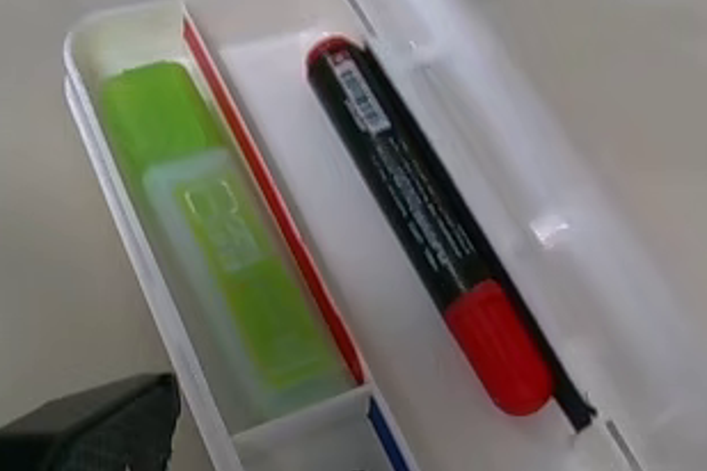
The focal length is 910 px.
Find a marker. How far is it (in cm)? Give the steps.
Position in the image: (431, 220)
Edge pixels: (402, 242), (464, 207)
Size in the image = √((464 - 402)² + (242 - 207)²) = 71 px
Actual size ≈ 2.0 cm
Distance = focal length · actual size / size in the image = 910 · 2.0 / 71 = 25.6 cm
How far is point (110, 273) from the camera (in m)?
0.245
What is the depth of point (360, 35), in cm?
28.4
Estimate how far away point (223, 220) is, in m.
0.236
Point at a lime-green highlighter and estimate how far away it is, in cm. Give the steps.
Position in the image: (181, 165)
Edge pixels: (174, 263), (265, 215)
Size in the image = √((265 - 174)² + (263 - 215)²) = 103 px
Actual size ≈ 2.7 cm
Distance = focal length · actual size / size in the image = 910 · 2.7 / 103 = 23.9 cm
